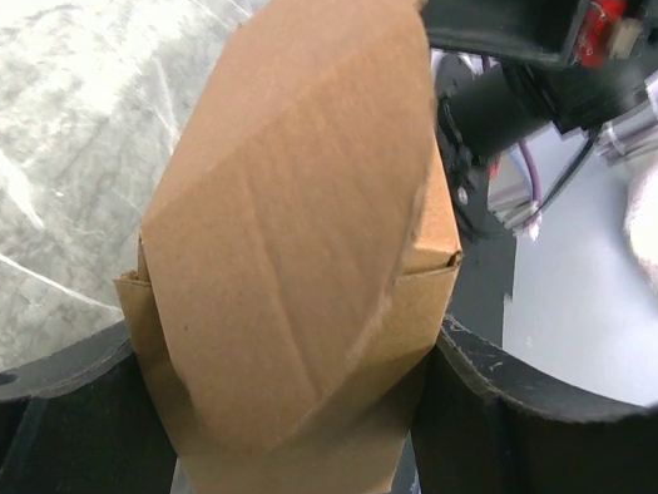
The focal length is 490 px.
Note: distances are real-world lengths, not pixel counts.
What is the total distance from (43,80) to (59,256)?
7.7 cm

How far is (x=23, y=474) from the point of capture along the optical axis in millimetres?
61

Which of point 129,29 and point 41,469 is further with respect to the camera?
point 129,29

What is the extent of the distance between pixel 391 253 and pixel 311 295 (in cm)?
1.5

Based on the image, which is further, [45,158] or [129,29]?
[129,29]

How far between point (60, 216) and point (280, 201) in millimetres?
135

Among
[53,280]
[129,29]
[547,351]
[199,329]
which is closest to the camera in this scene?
[199,329]

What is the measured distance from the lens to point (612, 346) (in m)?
0.428

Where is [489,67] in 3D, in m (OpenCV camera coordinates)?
(0.119, -0.134, 0.363)

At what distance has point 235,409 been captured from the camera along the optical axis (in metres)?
0.090

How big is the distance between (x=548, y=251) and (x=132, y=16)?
1.181 ft

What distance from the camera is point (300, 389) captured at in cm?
8.6

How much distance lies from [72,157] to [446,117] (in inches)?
10.57

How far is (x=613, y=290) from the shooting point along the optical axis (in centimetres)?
48.1

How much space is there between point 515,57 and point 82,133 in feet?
0.548

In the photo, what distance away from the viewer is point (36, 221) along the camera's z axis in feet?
0.572

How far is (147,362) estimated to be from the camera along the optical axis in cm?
9.8

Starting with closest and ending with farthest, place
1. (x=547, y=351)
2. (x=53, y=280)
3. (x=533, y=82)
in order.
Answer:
1. (x=53, y=280)
2. (x=533, y=82)
3. (x=547, y=351)

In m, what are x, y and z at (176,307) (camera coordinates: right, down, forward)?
(-0.027, 0.011, 0.086)

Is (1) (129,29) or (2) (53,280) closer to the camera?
(2) (53,280)

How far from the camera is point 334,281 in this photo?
8.3 centimetres

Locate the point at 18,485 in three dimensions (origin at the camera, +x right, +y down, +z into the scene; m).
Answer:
(-0.039, 0.030, 0.061)

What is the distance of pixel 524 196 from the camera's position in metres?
0.435
